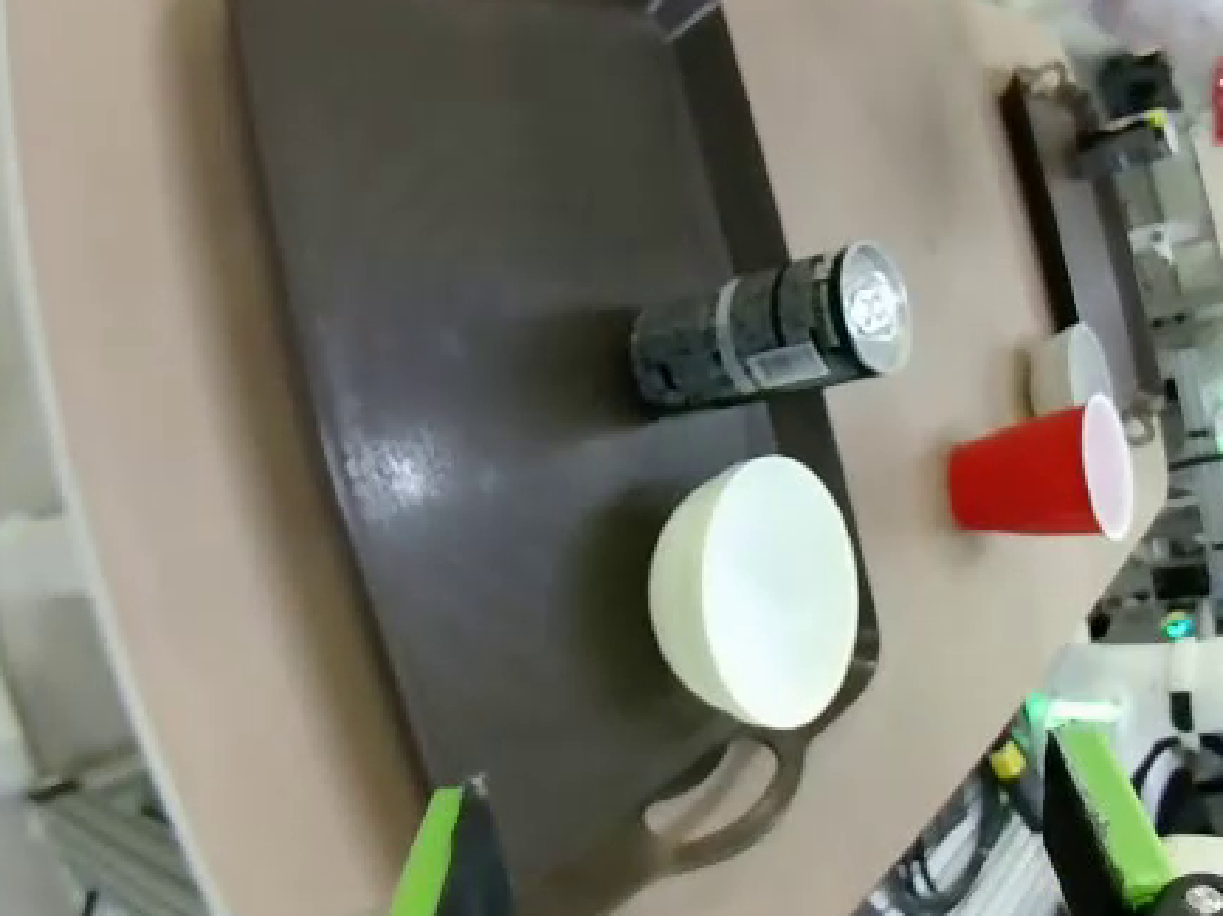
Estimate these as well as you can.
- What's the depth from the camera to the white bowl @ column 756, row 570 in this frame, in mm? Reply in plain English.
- Looking through the camera, the white bowl @ column 756, row 570 is about 406 millimeters away.
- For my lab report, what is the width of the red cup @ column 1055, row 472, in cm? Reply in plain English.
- The red cup @ column 1055, row 472 is approximately 7.5 centimeters in width.
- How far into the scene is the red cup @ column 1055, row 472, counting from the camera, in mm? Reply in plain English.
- Measured from the camera, the red cup @ column 1055, row 472 is 633 millimeters away.
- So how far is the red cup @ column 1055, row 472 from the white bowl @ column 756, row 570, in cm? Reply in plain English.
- In the real scene, the red cup @ column 1055, row 472 and the white bowl @ column 756, row 570 are separated by 30.2 centimeters, point to point.
